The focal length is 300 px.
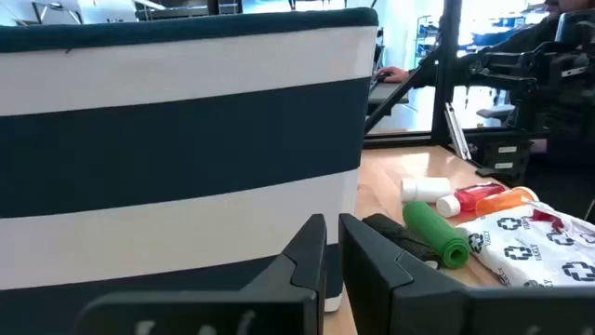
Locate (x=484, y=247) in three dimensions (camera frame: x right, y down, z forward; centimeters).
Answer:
(21.3, 8.9, 34.4)

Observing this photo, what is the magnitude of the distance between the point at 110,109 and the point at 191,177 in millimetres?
59

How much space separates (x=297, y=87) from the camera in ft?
0.594

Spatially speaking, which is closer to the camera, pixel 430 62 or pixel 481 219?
pixel 481 219

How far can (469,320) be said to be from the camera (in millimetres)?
36

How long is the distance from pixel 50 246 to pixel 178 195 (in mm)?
97

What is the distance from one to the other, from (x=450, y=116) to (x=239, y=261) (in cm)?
61.8

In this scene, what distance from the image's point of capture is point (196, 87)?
166 mm

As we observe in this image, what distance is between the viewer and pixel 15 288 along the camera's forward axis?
0.217 m

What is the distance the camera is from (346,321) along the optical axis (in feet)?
0.924

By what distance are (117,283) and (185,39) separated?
0.182 metres

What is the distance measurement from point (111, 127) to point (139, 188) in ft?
0.137

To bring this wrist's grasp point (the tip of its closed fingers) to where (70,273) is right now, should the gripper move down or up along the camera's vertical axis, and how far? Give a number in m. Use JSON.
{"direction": "down", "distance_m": 0.055}

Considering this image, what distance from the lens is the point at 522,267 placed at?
314 mm

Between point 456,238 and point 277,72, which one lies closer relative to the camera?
point 277,72

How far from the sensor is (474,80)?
2.448 feet

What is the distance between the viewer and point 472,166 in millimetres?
604

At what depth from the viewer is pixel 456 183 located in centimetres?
53.2

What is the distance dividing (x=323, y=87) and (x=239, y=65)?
5.2cm

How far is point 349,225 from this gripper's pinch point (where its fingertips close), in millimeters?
18

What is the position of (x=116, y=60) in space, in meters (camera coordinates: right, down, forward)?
(-0.092, -0.055, 0.150)

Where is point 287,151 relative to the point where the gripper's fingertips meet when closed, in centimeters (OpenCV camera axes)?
(-1.8, -3.2, 8.8)

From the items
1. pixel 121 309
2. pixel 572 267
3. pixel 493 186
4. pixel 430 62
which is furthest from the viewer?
pixel 430 62

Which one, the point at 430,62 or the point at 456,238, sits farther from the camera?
the point at 430,62

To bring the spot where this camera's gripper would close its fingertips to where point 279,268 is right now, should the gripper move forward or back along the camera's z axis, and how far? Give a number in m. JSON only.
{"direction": "back", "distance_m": 0.044}

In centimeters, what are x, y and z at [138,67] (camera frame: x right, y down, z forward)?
(-8.3, -5.3, 15.4)

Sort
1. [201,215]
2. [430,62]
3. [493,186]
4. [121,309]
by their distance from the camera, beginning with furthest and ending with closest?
[430,62] > [493,186] > [201,215] > [121,309]
